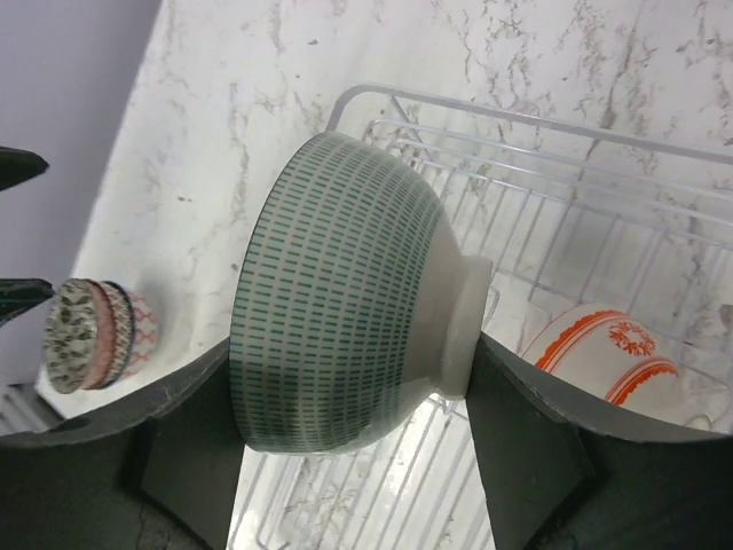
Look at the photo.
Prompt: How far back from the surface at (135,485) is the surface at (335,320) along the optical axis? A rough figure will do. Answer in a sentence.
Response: How much farther the surface at (335,320) is than the surface at (135,485) from the camera: 4 cm.

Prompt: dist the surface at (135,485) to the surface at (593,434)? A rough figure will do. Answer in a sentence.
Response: The direct distance between the surface at (135,485) and the surface at (593,434) works out to 7 cm.

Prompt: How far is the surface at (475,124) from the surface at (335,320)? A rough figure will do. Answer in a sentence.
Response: Taking depth into account, the surface at (475,124) and the surface at (335,320) are 31 cm apart.

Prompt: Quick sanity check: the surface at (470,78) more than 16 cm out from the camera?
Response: yes

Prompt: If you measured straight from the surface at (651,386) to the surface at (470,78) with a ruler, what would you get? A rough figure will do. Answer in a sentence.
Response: Taking depth into account, the surface at (651,386) and the surface at (470,78) are 28 cm apart.

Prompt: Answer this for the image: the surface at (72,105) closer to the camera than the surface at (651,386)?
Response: no

